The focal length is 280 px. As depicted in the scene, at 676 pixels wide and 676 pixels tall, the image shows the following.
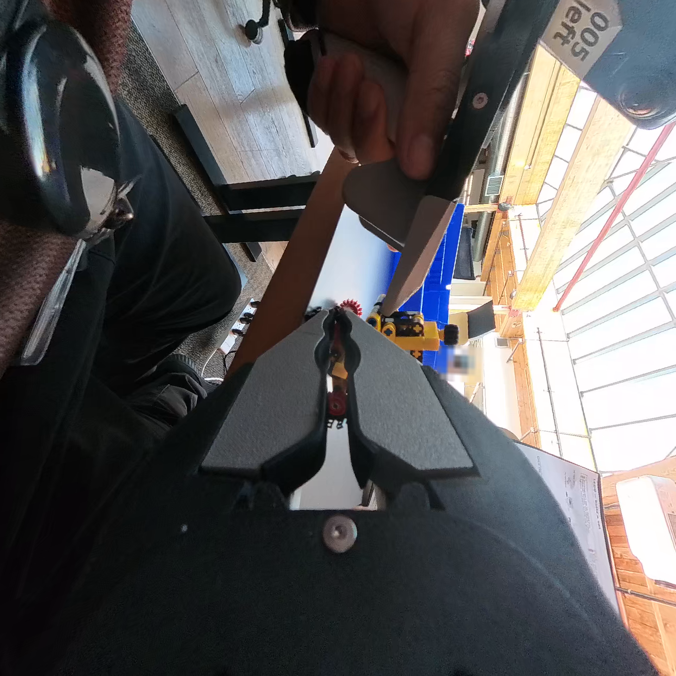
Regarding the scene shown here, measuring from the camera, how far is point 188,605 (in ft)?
0.136

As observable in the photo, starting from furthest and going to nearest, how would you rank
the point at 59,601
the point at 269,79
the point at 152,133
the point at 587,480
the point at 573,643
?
the point at 269,79, the point at 152,133, the point at 587,480, the point at 59,601, the point at 573,643

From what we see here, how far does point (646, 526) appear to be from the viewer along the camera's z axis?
2.378 meters

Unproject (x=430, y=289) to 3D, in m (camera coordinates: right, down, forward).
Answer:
(0.225, -0.119, 0.690)

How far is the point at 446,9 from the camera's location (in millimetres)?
120

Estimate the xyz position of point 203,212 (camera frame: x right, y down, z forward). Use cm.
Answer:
(-48.7, -45.5, 102.8)

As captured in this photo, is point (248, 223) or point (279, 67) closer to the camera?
point (248, 223)

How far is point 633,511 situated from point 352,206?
388.5cm

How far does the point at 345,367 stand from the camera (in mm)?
115

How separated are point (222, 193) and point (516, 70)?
1.152 meters

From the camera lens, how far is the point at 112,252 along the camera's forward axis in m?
0.176

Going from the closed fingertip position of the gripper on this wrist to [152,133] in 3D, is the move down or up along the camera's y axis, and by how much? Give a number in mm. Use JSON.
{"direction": "up", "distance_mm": 576}

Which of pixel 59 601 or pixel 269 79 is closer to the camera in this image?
pixel 59 601

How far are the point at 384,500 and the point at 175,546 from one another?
1.94 inches

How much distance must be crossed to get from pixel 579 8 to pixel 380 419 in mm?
202

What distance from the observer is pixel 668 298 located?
4396 mm

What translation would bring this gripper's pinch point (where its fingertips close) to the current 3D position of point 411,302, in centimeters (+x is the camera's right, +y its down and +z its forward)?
(10.6, -3.7, 25.5)

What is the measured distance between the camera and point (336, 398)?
0.500 feet

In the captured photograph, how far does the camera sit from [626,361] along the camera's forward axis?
4.781m

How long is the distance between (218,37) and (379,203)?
1.409 metres

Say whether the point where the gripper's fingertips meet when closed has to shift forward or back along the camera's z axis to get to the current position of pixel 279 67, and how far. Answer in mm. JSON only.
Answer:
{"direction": "forward", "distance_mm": 1250}

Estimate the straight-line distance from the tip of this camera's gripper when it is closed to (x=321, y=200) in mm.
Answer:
106

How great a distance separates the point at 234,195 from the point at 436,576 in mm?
1232

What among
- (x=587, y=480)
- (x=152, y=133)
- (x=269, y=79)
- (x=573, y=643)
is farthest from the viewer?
(x=269, y=79)

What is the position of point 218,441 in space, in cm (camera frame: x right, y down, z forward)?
(-2.9, 2.6, 7.0)

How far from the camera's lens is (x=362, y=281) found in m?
0.275
